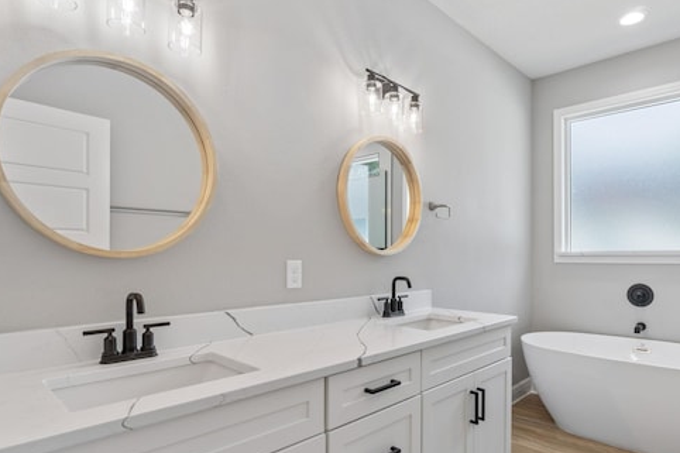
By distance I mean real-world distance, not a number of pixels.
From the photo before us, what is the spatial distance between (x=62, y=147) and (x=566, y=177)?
344 cm

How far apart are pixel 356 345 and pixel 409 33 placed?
6.00 feet

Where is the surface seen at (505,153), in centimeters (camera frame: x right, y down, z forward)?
(130, -57, 321)

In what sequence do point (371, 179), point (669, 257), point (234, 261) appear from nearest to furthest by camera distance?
point (234, 261) → point (371, 179) → point (669, 257)

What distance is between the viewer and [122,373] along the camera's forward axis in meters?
1.21

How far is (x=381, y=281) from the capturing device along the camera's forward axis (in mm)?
2165

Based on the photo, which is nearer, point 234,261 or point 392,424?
point 392,424

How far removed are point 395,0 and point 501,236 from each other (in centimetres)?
177

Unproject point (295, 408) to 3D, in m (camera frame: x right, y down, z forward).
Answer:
(-0.11, 0.48, 1.10)

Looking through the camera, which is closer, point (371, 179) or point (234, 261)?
point (234, 261)

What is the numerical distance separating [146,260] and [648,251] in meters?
3.23

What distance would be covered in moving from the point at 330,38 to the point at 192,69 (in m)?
0.72

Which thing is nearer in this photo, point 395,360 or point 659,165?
point 395,360

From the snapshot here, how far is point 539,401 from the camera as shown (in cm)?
312

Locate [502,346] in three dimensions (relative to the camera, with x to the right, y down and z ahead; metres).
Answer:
(0.79, 0.58, 1.94)

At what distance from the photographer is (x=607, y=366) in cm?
229

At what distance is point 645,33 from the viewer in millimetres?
2779

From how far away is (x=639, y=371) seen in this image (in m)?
2.19

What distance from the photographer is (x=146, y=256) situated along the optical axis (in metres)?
1.41

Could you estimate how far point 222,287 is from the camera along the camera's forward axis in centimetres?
158

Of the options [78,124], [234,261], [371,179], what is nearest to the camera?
[78,124]

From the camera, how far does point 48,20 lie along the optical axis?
129cm

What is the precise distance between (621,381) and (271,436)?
220cm
